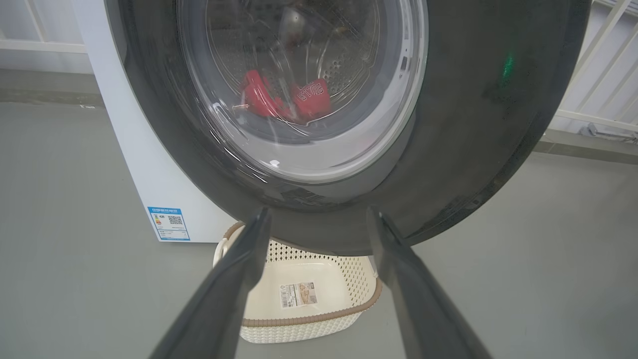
Of point <135, 294> and point <559, 208>, the camera is closer to point <135, 294>.
The straight-line distance between point <509, 229> and point <526, 300> is 321 millimeters.
Seen from the camera, point <186, 280> lies at a depth of 515 millimeters.
A straight line from point <559, 208> to point <84, 113> would be 2096 millimeters long.
